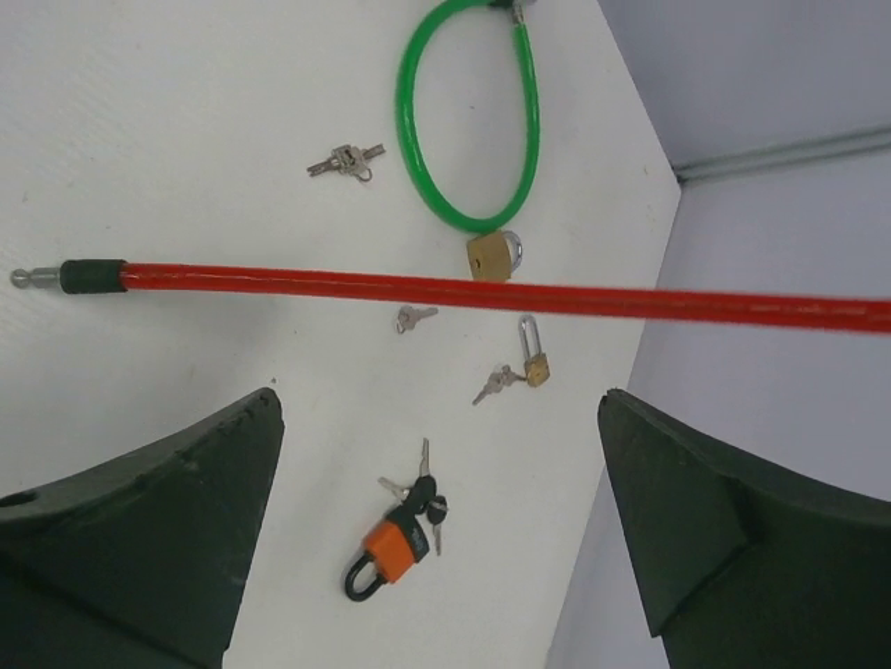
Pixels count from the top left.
est. length of the padlock located at <397, 544> ... 7.0cm
